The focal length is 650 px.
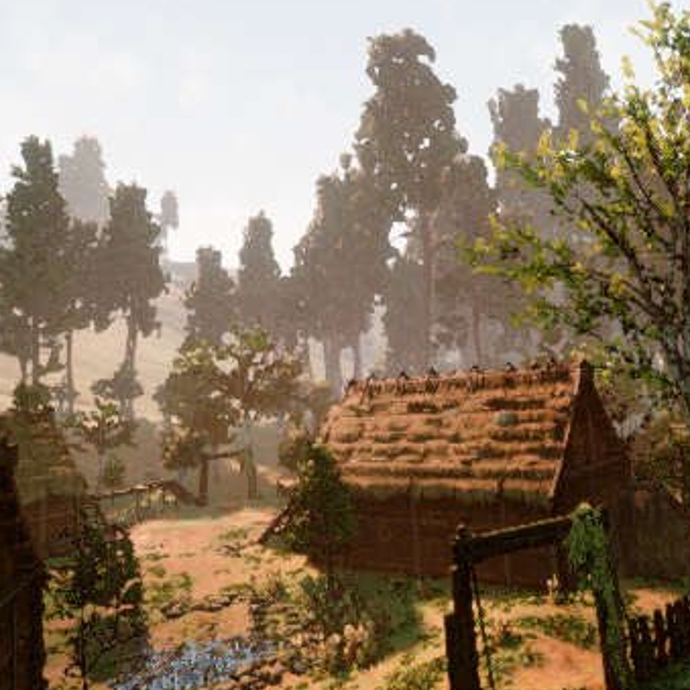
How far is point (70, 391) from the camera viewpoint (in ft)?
258

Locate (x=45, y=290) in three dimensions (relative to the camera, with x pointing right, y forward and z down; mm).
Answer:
(-33078, 73892, -6470)

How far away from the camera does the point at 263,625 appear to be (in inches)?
1060

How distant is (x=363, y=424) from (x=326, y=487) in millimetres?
5065

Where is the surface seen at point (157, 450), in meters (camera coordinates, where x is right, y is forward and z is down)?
(-19.81, 72.27, 10.93)

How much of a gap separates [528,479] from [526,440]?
6.14ft

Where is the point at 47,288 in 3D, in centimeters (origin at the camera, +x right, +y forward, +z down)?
(-3263, 7335, -665)

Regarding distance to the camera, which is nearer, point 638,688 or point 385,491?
point 638,688

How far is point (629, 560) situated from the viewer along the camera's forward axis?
22205 millimetres

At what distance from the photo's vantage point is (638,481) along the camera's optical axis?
23178 millimetres

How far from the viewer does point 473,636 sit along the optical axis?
40.5 ft

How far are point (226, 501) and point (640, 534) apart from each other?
113 ft

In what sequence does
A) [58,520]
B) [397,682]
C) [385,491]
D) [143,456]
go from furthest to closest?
[143,456]
[58,520]
[385,491]
[397,682]

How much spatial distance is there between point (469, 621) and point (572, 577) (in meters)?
12.6

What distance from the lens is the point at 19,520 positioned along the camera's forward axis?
19.8m

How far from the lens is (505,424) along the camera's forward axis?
86.6ft

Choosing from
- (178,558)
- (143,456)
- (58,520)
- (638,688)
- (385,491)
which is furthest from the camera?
(143,456)

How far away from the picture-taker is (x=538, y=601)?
66.0ft

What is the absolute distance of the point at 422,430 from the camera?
28.9 meters

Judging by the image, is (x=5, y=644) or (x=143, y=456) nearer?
(x=5, y=644)

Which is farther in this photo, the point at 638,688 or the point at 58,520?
the point at 58,520

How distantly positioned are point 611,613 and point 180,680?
51.5ft

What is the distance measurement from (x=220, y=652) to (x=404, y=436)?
430 inches
